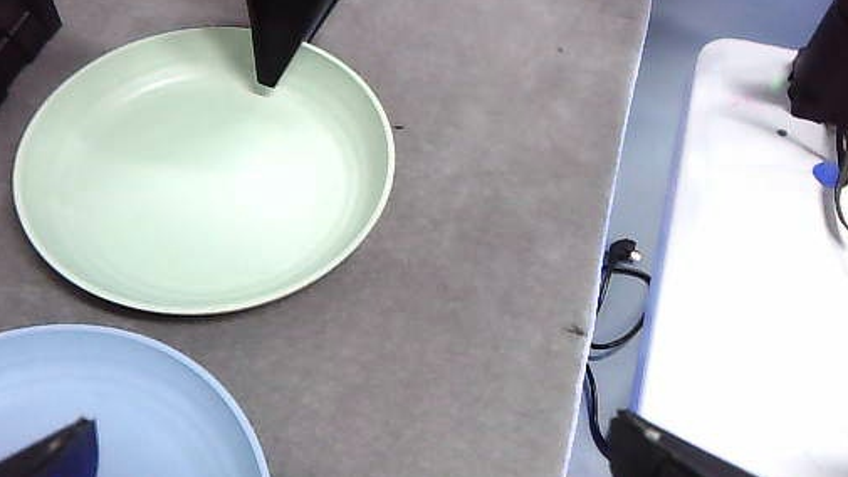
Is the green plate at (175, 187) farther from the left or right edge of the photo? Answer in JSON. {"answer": "right"}
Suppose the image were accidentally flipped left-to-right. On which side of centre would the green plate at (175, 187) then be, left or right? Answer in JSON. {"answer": "right"}
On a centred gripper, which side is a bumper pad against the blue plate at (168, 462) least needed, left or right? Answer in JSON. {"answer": "right"}
